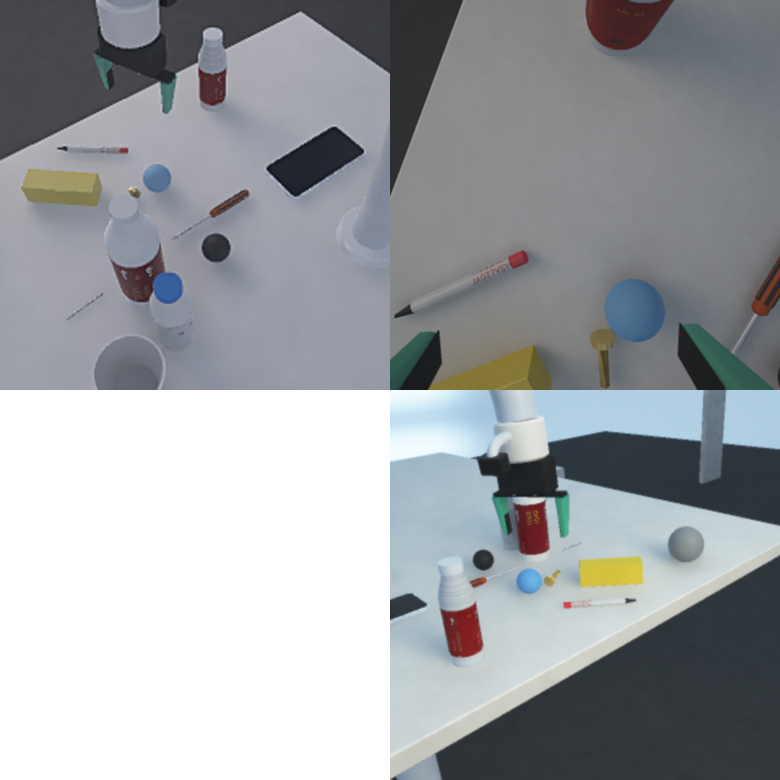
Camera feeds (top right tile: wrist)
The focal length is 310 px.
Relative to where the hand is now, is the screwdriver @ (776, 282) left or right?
right
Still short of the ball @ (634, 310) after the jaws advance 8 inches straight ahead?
No.
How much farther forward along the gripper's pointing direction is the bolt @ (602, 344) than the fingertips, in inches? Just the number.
4.2
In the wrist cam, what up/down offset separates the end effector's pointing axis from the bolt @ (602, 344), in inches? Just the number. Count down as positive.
2.9
